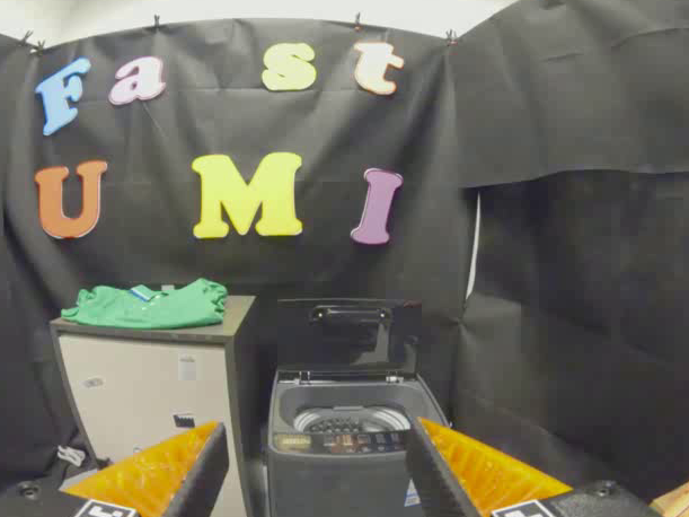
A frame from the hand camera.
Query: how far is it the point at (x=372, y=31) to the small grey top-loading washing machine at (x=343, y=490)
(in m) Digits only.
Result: 1.627
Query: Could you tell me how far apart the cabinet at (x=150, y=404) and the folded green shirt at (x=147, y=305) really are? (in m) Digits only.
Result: 0.225
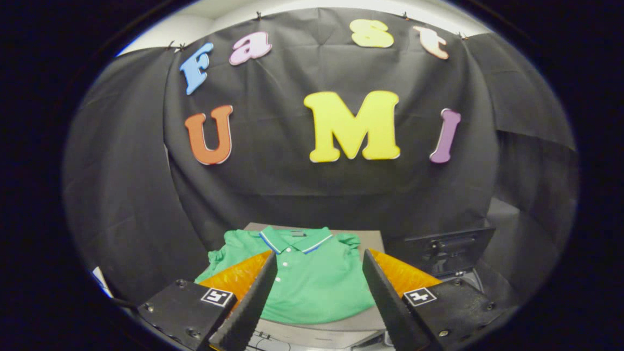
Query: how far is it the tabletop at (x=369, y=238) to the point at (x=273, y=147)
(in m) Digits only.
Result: 0.524
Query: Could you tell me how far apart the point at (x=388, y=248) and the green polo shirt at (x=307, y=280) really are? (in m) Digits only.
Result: 0.734
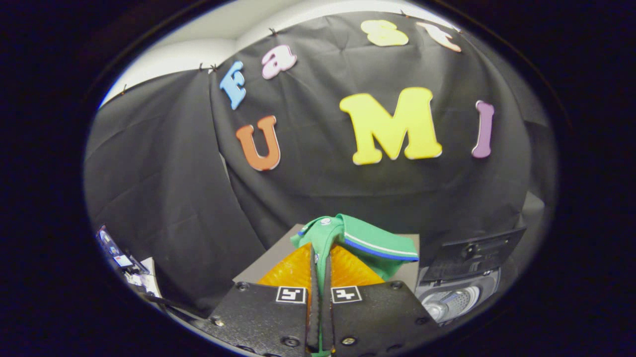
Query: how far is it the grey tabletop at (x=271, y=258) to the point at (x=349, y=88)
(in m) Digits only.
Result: 0.691
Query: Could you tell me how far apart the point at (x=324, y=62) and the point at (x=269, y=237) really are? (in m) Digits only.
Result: 1.242
